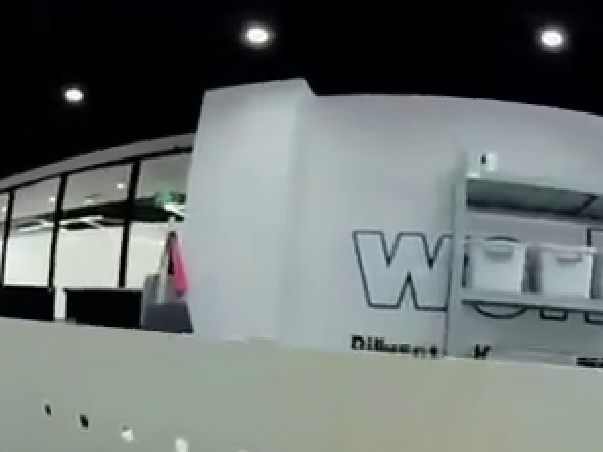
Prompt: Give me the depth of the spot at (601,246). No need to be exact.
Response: 214 cm.

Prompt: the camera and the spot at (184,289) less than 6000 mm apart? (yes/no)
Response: Yes.

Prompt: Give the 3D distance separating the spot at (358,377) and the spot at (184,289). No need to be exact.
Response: 257 cm.

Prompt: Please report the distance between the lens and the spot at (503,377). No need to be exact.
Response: 11 cm.

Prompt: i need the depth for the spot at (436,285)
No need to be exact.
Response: 240 cm.

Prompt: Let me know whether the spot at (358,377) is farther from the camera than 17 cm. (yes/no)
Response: No.

